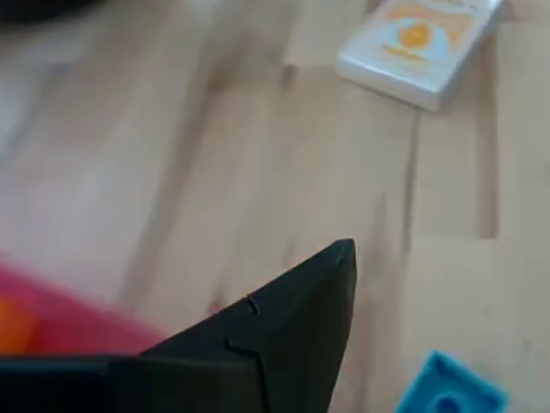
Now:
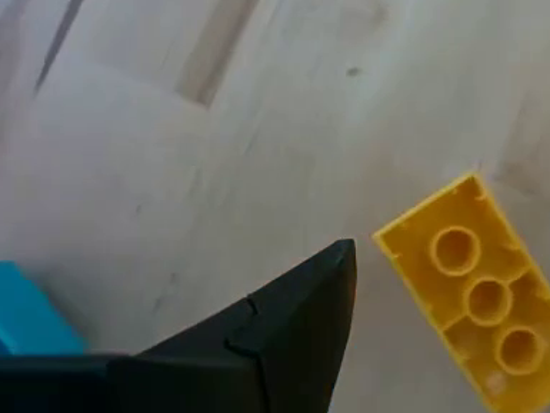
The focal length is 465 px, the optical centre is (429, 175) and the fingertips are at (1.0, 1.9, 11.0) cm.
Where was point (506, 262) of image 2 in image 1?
out of view
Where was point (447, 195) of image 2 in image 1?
out of view
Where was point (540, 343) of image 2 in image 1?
out of view
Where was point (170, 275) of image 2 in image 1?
[523, 346]
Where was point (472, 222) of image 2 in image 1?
out of view
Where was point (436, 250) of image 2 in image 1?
out of view
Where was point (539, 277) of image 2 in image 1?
out of view
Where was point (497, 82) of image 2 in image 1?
out of view
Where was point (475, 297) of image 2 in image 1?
out of view
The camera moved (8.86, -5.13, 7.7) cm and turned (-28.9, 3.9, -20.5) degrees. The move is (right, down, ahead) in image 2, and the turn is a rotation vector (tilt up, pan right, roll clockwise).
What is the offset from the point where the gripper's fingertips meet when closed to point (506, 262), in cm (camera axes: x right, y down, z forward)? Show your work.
Same point in image 1: out of view, so can't triangulate
Depth ~ 12.3 cm
Right of the camera = (x - centre x) * depth / focal length = (506 - 429) * 12.3 / 465 = 2.0 cm
Down from the camera = (y - centre y) * depth / focal length = (262 - 175) * 12.3 / 465 = 2.3 cm
From the fingertips = (right, down, depth) - fingertips = (2.0, 2.3, 12.3) - (1.0, 1.9, 11.0) = (1.0, 0.4, 1.3) cm
Would the fingertips close on that exact spot? maybe
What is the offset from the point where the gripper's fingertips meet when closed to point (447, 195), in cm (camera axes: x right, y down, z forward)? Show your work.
Same point in image 1: out of view, so can't triangulate
Depth ~ 12.0 cm
Right of the camera = (x - centre x) * depth / focal length = (447 - 429) * 12.0 / 465 = 0.5 cm
Down from the camera = (y - centre y) * depth / focal length = (195 - 175) * 12.0 / 465 = 0.5 cm
From the fingertips = (right, down, depth) - fingertips = (0.5, 0.5, 12.0) - (1.0, 1.9, 11.0) = (-0.5, -1.4, 1.0) cm
Would the fingertips close on that exact spot? maybe
